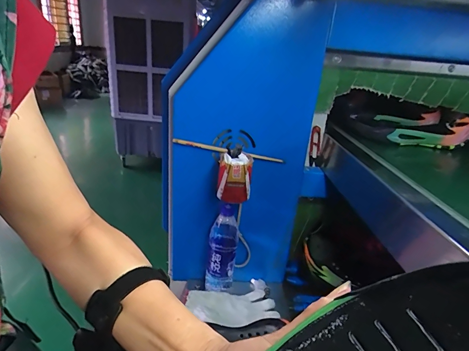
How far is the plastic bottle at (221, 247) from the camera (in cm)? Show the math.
Endpoints: (226, 203), (218, 291)
Physical span ~ 20.0 cm
Apparent span = sqrt((226 - 218)**2 + (291 - 203)**2) = 88 px
Focal length ~ 310 px
Distance from the camera = focal length * physical span / apparent span = 310 * 20.0 / 88 = 70.5 cm
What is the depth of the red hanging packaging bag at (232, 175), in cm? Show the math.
Endpoints: (241, 152), (236, 204)
Physical span ~ 10.5 cm
Apparent span = sqrt((241 - 236)**2 + (204 - 152)**2) = 52 px
Distance from the camera = focal length * physical span / apparent span = 310 * 10.5 / 52 = 62.6 cm
